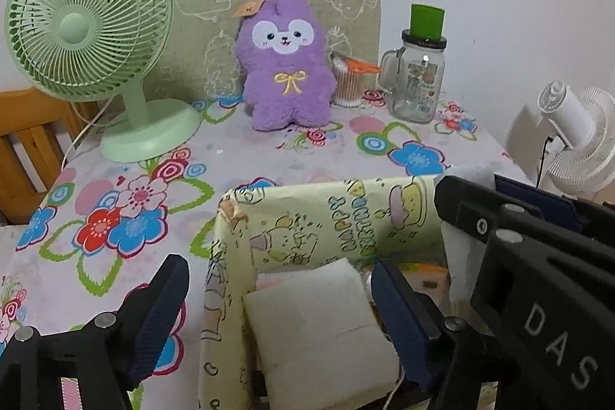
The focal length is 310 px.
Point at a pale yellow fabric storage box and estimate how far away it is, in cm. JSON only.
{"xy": [364, 221], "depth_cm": 21.2}
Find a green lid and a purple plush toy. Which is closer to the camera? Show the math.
Green lid: pixel (427, 18), depth: about 35.2 cm
Purple plush toy: pixel (289, 84), depth: about 40.8 cm
Compare the depths: 35.2 < 40.8
Closer to the camera: green lid
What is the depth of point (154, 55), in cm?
31.8
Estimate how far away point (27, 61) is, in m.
0.255
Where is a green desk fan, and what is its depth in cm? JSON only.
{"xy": [89, 13], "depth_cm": 23.5}
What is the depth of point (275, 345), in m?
0.151
